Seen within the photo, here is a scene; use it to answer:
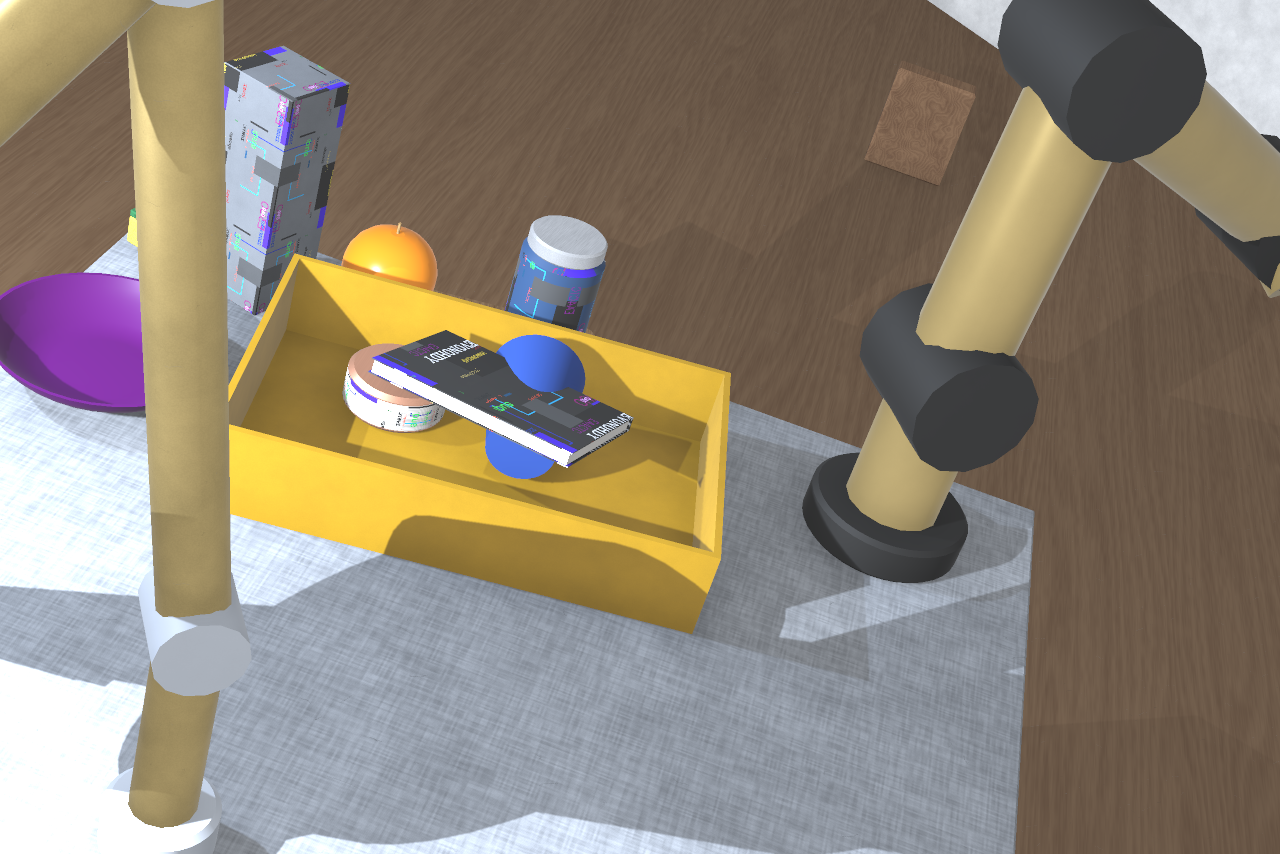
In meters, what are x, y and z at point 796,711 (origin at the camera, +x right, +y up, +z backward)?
(0.114, -0.208, -1.294)

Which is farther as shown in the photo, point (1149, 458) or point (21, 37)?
point (1149, 458)

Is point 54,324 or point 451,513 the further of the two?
point 54,324

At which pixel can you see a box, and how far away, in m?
(276, 166), 1.442 m

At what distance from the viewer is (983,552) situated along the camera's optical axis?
5.015ft

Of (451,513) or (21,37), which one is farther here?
(451,513)

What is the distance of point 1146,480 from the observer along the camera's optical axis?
3.119m

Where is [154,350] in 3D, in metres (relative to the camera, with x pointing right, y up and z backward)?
(-0.225, 0.036, -0.822)

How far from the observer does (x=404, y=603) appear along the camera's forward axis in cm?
127.4

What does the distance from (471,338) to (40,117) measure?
74.72 inches

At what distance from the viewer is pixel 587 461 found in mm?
1474

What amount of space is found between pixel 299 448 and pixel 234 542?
0.085 meters

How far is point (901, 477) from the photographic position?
143.1 cm

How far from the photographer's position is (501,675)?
1.241m

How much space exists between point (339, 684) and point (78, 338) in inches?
16.38

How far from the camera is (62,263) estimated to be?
275.6 centimetres

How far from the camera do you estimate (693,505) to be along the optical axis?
146.4cm

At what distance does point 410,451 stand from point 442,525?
141 mm

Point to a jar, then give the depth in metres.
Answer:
[558, 272], 1.501 metres
